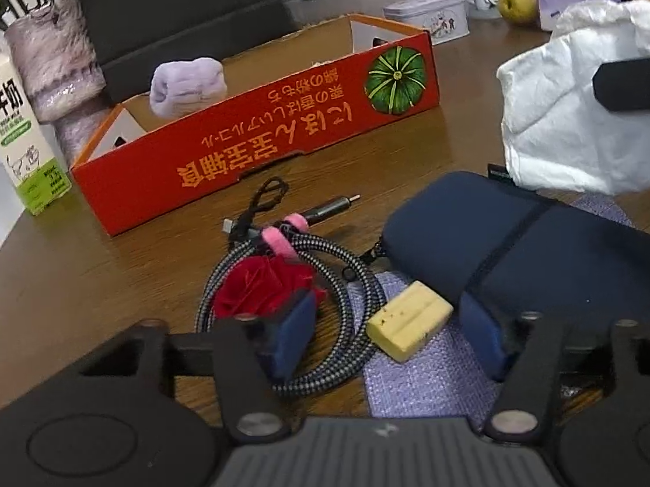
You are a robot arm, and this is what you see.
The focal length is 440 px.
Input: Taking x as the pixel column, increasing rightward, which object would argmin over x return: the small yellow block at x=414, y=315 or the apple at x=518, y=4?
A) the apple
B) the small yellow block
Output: B
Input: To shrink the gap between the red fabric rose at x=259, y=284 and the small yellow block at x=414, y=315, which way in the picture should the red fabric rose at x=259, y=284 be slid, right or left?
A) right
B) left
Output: A
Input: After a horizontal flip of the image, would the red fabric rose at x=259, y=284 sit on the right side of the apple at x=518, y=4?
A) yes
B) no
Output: A
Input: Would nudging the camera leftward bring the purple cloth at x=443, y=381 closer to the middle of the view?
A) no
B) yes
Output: A
